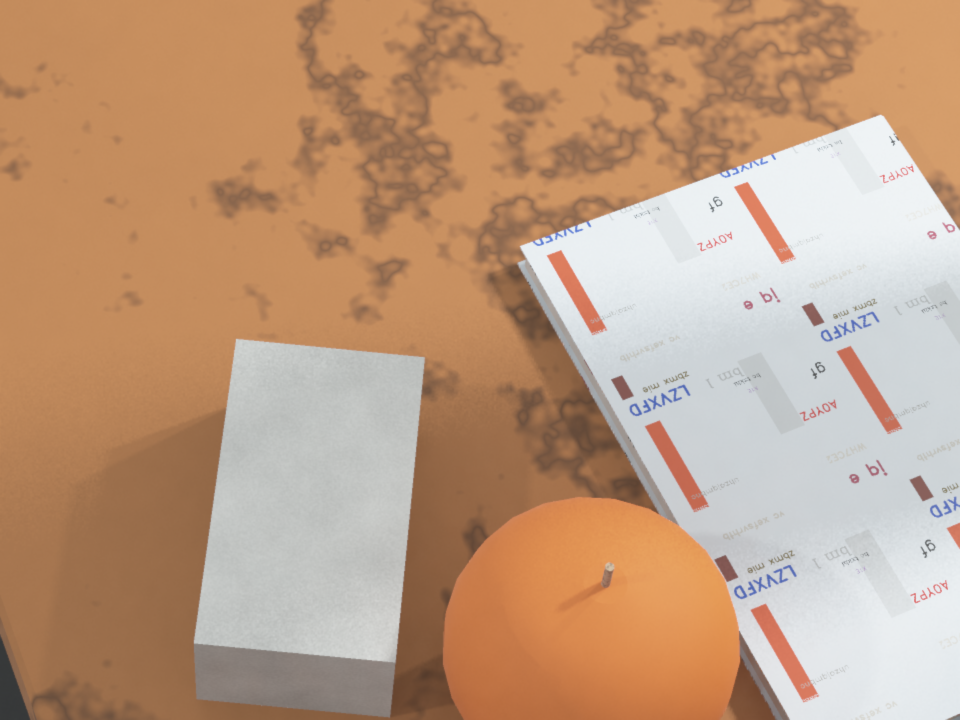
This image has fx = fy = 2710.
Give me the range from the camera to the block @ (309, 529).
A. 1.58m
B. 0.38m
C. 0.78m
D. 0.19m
C
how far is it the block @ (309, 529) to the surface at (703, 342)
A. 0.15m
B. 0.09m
A
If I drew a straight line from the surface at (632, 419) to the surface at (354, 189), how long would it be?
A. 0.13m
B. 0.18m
A
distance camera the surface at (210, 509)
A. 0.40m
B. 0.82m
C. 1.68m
B
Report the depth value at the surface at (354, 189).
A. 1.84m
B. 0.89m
B
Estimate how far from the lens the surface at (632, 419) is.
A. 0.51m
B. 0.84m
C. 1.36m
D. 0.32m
B
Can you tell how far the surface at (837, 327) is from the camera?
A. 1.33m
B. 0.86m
B
